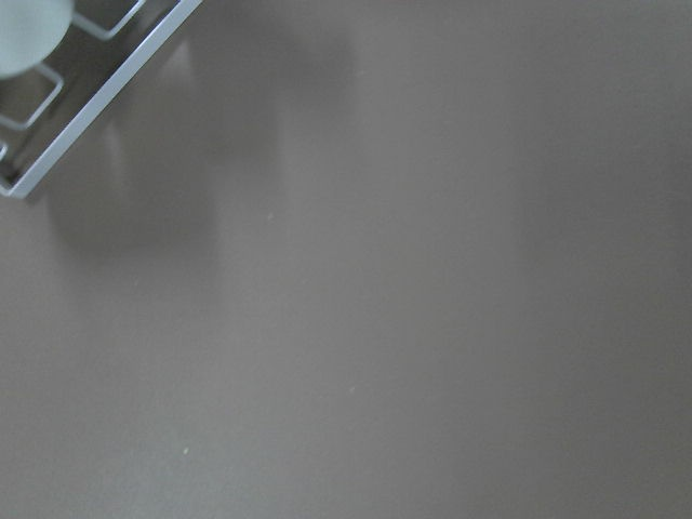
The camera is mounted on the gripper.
**Question:** Looking at this photo, what's the depth of the surface at <292, 102>?
**Answer:** 337 millimeters

**Question:** From the surface at <331, 247>, how far is the surface at <421, 258>?
**Answer:** 59 millimeters

**Question:** distance camera the surface at <84, 391>
**Answer:** 350 millimeters

**Question:** How far does the surface at <383, 105> lie from the point of view of this shot?
**Answer:** 328 millimeters

**Question:** Quick check: how far is the surface at <292, 102> from the surface at <366, 217>?
**Answer:** 93 millimeters

**Question:** Estimate how far from the lens the surface at <183, 329> is.
**Answer:** 342 millimeters

**Question:** What is the depth value of the surface at <421, 258>?
**Answer:** 321 millimeters

